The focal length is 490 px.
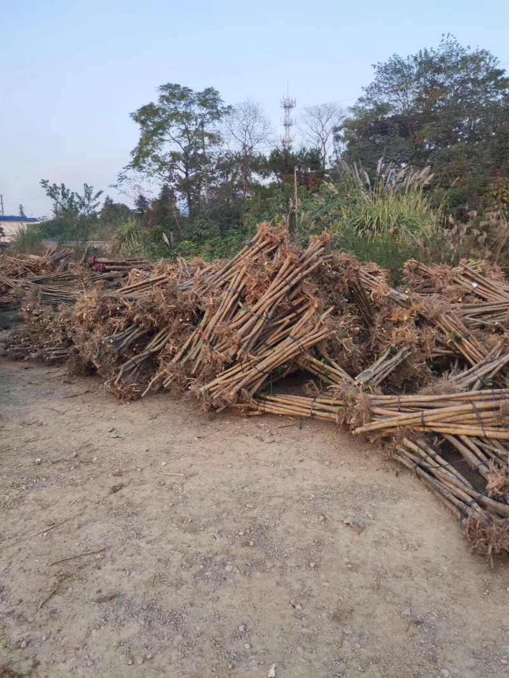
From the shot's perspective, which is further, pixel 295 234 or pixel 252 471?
pixel 295 234

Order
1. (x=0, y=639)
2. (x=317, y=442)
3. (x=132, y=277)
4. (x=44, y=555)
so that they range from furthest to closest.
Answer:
(x=132, y=277) > (x=317, y=442) > (x=44, y=555) > (x=0, y=639)

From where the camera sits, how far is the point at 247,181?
16391 millimetres

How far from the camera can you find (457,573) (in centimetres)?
226

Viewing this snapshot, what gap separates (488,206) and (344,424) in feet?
36.5

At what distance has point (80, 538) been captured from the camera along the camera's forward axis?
251 cm

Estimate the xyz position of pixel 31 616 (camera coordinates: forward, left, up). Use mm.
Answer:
(2016, 914, -1139)

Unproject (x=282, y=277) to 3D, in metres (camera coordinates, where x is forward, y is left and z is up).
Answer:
(3.95, -0.23, 0.50)

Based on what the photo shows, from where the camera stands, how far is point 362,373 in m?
3.64

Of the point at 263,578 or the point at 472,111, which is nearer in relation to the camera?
the point at 263,578

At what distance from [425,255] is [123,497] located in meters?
5.88

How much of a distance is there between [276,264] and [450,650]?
2832 mm

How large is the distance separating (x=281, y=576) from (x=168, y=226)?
1252cm

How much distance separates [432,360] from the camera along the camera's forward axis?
167 inches

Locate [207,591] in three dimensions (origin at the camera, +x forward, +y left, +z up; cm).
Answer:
(216, 21, -111)

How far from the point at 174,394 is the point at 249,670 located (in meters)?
2.69

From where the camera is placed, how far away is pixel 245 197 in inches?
593

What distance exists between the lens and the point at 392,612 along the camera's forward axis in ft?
6.67

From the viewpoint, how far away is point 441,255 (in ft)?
23.6

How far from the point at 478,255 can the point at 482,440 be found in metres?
5.06

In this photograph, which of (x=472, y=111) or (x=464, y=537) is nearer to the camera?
(x=464, y=537)

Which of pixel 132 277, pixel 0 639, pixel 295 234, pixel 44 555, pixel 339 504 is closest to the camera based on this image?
pixel 0 639

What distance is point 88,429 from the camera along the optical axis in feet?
12.5
